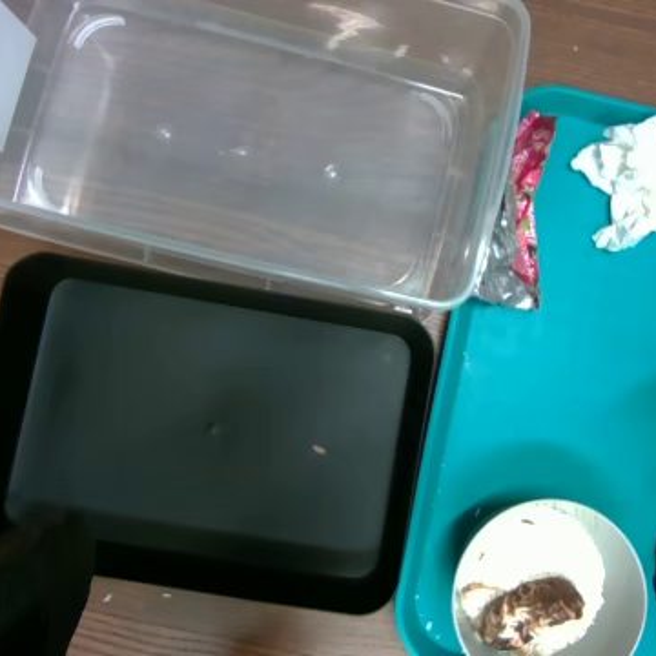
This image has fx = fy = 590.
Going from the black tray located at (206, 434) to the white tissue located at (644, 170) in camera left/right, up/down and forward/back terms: 29.6 cm right, 17.9 cm up and 0.7 cm forward.
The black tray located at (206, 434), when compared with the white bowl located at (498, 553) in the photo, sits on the left.
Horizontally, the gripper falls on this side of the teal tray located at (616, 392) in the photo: left
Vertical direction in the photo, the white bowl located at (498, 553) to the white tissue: up.
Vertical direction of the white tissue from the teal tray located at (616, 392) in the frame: up
